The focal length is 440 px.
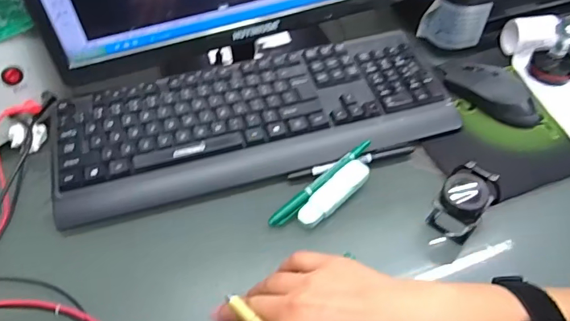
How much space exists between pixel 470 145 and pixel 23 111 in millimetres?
507

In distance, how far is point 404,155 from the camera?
0.483 m

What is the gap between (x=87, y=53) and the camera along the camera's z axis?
0.475 m

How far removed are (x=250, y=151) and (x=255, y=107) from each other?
2.15 inches

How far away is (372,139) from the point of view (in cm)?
48.5

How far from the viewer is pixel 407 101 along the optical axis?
0.503 metres

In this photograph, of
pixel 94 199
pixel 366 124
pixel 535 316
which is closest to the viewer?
pixel 535 316

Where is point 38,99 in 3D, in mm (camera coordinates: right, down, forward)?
(-282, -70, 508)

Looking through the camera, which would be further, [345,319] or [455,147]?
[455,147]

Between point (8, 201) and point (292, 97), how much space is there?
1.042 ft

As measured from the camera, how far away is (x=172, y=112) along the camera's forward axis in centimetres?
49.1

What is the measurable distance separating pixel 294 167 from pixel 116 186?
0.183 meters

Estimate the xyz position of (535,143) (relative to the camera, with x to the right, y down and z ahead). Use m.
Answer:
(0.281, -0.019, 0.497)

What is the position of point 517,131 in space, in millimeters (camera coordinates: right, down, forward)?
(268, -33, 511)

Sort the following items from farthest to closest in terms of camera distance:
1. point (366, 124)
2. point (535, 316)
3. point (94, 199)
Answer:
point (366, 124) > point (94, 199) > point (535, 316)

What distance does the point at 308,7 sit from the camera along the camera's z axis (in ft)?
1.753

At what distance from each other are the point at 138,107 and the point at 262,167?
6.19 inches

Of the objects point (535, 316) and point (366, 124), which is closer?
point (535, 316)

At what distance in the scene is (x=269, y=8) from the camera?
52.7 centimetres

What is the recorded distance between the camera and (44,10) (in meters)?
0.436

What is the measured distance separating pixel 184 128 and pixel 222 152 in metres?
0.051

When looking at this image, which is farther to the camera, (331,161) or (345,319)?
(331,161)

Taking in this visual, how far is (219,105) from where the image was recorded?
496 mm
